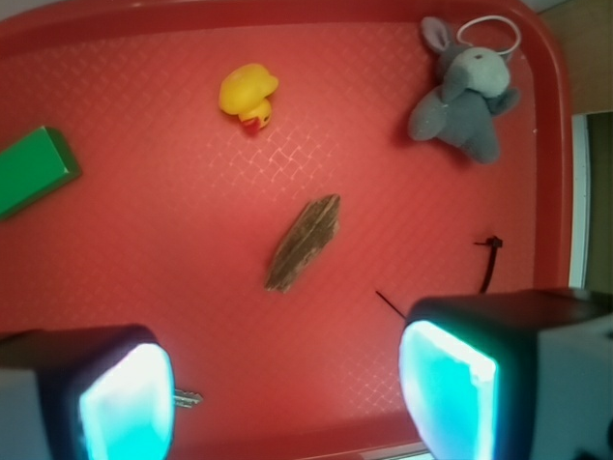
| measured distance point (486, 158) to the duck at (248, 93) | 13.3cm |
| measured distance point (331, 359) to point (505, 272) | 13.6cm |
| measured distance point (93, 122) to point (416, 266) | 21.3cm |
